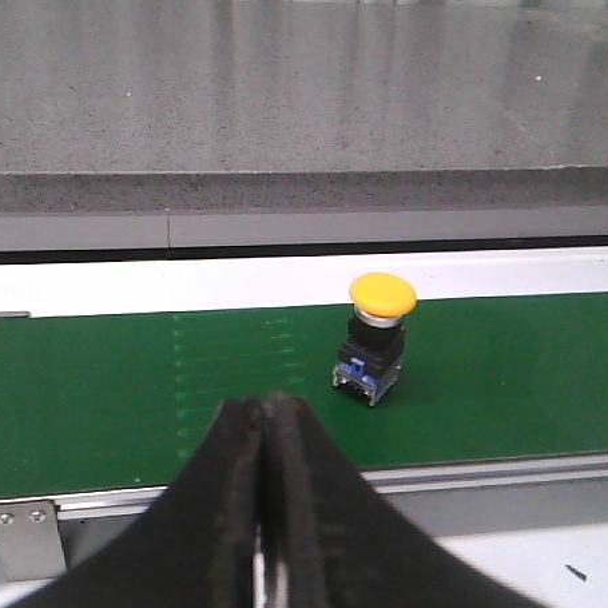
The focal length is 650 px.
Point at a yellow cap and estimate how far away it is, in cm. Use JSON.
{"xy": [384, 294], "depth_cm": 35.9}
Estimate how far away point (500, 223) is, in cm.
65.1
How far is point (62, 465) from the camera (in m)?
0.36
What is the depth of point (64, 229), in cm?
61.4
